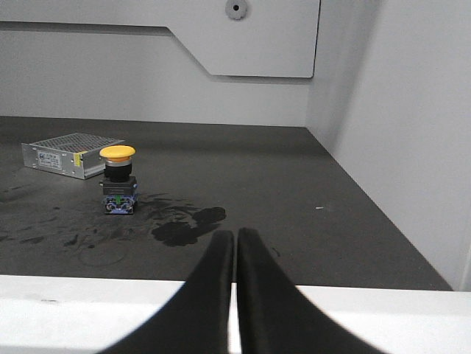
(1) How far is the yellow switch near (118, 181) from where the fingertips are?
A) 0.331 meters
B) 0.153 meters
C) 0.070 meters
D) 0.032 meters
Solution: A
(2) In which direction and by how much should the end effector translate sideways to align with the dark stain near (188, 225)?
A) left 0.051 meters
B) right 0.051 meters
Solution: A
